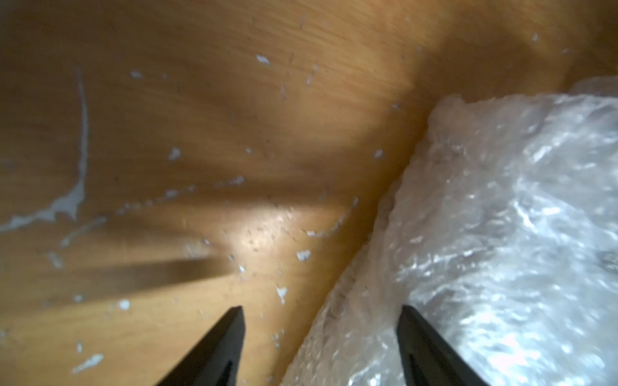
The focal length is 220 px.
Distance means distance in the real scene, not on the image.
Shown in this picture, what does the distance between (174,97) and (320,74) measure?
0.193ft

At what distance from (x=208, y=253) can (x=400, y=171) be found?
120 millimetres

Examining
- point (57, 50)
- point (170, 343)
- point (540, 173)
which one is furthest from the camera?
point (170, 343)

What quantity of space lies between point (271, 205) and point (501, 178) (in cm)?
10.0

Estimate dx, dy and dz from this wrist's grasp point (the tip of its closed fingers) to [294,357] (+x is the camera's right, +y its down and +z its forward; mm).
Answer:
(-13, 54, 51)

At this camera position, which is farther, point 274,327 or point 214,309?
point 274,327

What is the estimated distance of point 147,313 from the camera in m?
0.10

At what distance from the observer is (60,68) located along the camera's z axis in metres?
0.06

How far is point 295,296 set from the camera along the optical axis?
0.458 feet

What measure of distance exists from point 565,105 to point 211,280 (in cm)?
16.6

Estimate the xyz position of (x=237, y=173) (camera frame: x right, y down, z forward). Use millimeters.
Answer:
(-34, -8, 96)

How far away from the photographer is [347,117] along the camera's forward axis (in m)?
0.11

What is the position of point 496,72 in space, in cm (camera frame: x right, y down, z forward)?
(12.7, -7.8, 14.9)

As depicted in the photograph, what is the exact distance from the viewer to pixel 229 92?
3.30 inches

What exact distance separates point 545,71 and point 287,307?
0.860ft

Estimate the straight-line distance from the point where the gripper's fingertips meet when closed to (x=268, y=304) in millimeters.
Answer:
47

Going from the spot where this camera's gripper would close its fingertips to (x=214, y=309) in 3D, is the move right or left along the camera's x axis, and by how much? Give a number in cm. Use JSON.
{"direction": "left", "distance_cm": 5.3}

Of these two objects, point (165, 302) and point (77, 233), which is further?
point (165, 302)

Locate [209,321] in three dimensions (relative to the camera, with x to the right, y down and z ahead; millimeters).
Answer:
(-56, 65, 117)

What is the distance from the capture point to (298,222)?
0.12 meters

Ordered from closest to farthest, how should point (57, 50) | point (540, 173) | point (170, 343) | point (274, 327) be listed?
point (57, 50) → point (540, 173) → point (170, 343) → point (274, 327)

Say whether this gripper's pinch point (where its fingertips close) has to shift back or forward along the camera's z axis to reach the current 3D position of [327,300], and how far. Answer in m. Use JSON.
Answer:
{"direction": "forward", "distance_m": 0.054}

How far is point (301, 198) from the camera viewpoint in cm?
11.5

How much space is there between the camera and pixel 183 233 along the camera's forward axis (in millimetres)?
95

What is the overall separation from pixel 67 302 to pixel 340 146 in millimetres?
132

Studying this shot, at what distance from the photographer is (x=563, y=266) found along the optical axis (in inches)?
3.40

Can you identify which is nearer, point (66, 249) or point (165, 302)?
point (66, 249)
